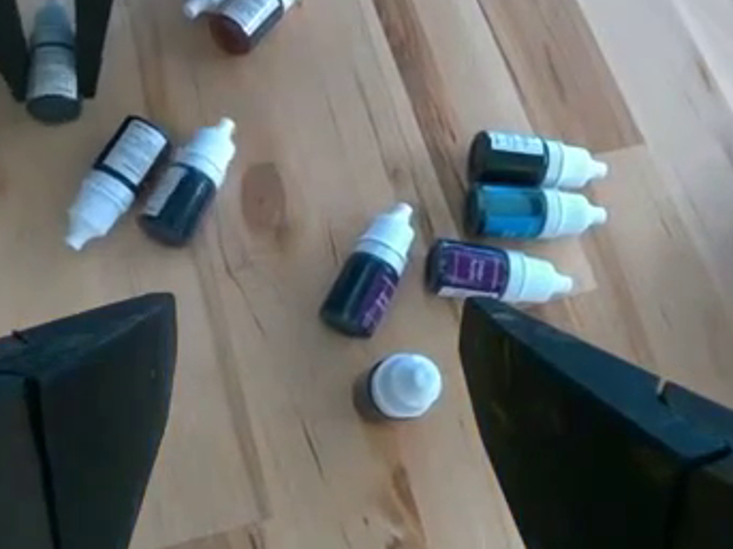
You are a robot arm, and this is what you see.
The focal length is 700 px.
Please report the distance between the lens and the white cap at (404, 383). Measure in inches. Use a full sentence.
The camera is separated from the white cap at (404, 383) by 7.6 inches.
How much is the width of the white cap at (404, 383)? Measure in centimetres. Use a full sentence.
The physical width of the white cap at (404, 383) comes out to 2.0 centimetres.
